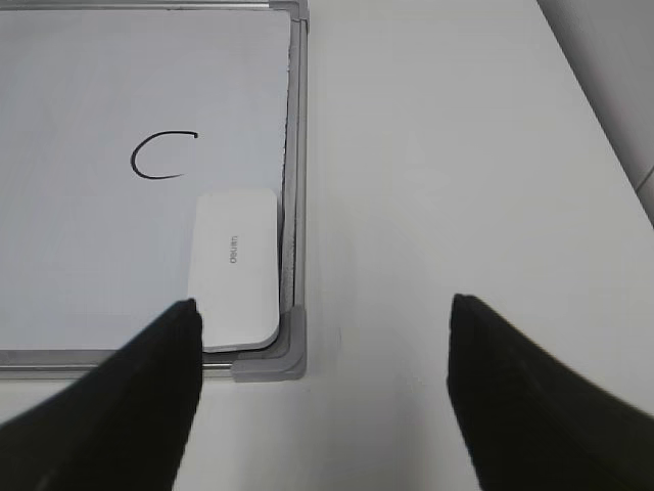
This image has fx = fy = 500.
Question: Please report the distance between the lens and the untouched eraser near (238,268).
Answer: The untouched eraser near (238,268) sits about 0.353 m away.

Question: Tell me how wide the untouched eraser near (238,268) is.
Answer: Looks like 0.065 m.

